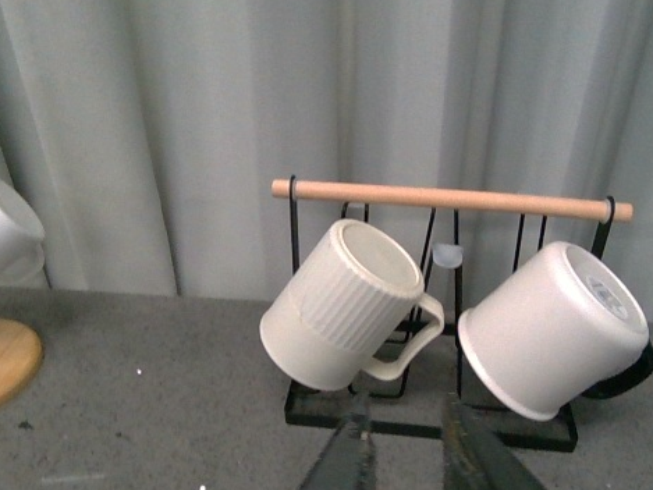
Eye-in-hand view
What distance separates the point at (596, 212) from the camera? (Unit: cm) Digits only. 36.5
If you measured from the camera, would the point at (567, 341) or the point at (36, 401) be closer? point at (567, 341)
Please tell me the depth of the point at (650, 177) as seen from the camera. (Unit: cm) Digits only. 50.0
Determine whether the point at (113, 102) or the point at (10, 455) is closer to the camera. point at (10, 455)
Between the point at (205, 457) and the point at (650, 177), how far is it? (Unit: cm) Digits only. 45.6
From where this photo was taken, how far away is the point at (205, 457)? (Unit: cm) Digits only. 40.4
